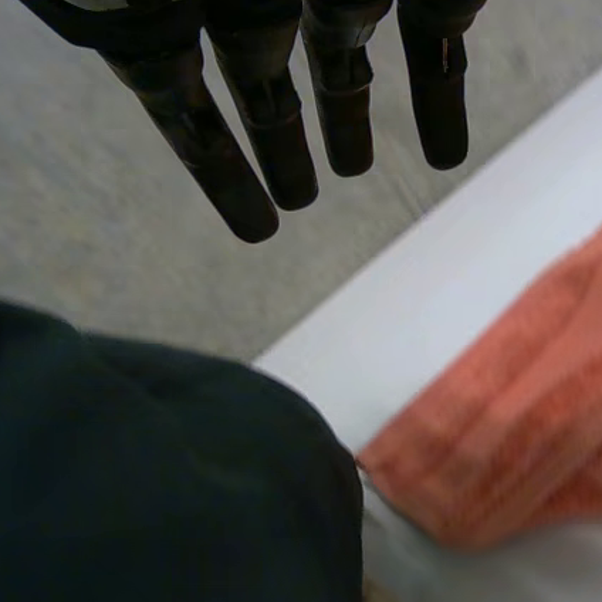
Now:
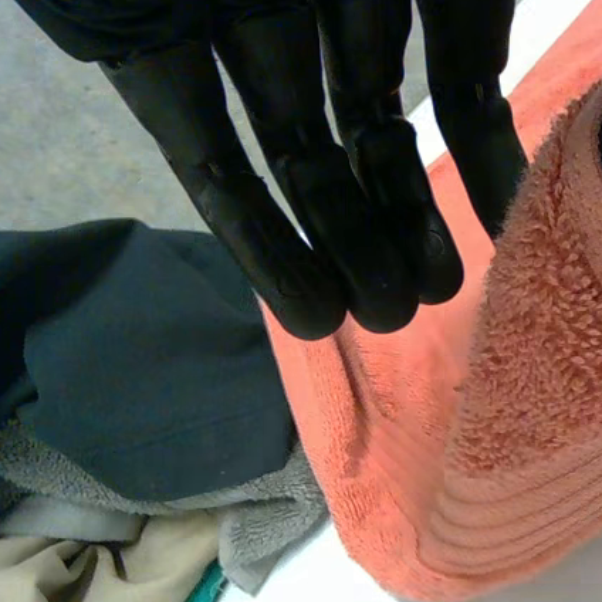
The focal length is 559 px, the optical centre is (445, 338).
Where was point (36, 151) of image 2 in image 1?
out of view
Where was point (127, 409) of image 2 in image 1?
out of view
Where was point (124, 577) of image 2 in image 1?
out of view
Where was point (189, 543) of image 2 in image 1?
out of view
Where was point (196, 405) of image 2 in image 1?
out of view
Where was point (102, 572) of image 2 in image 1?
out of view
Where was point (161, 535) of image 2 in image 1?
out of view
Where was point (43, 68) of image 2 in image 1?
out of view
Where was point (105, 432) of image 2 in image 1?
out of view
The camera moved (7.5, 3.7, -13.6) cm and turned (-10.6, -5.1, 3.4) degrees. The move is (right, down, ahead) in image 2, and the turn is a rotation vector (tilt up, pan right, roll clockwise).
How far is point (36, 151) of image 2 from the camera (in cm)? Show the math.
Same point in image 1: out of view, so can't triangulate
Depth by eye ≈ 55.9 cm
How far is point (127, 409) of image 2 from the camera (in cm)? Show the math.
Same point in image 1: out of view, so can't triangulate
Depth by eye ≈ 26.6 cm
